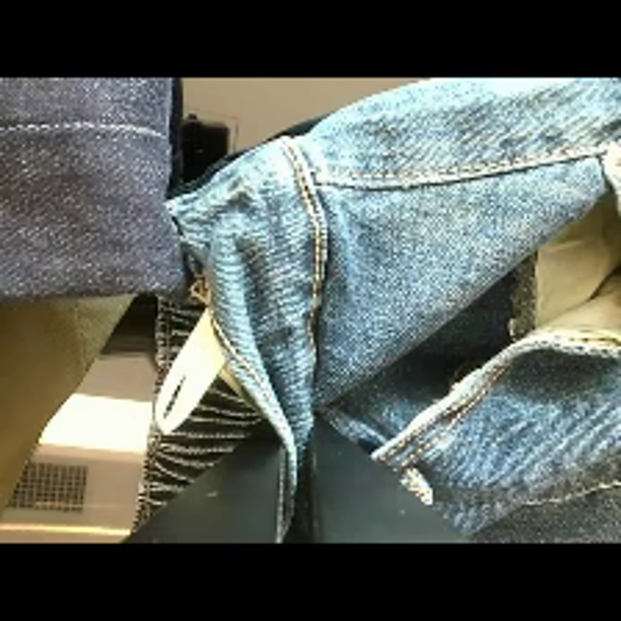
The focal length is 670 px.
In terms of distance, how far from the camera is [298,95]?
0.210 m
